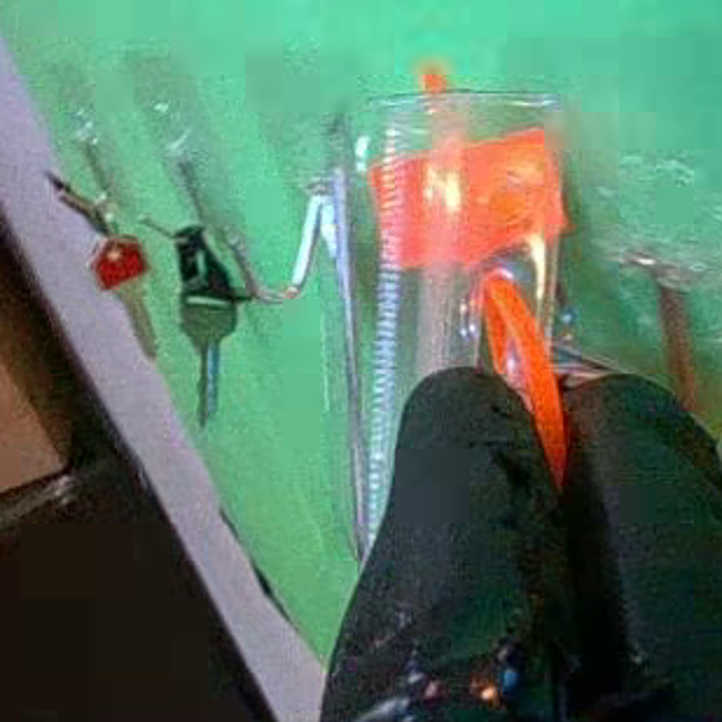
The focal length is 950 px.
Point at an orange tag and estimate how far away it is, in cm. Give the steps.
Position in the image: (456, 206)
Edges: (381, 224), (559, 184)
Apparent size = √((559 - 381)² + (224 - 184)²) = 182 px
True size ≈ 2.3 cm
Depth = focal length · true size / apparent size = 950 · 2.3 / 182 = 12.0 cm
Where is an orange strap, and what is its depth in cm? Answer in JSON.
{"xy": [508, 318], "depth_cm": 11.4}
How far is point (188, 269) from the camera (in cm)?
30.1
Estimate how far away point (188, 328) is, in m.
0.302
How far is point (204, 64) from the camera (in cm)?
24.2
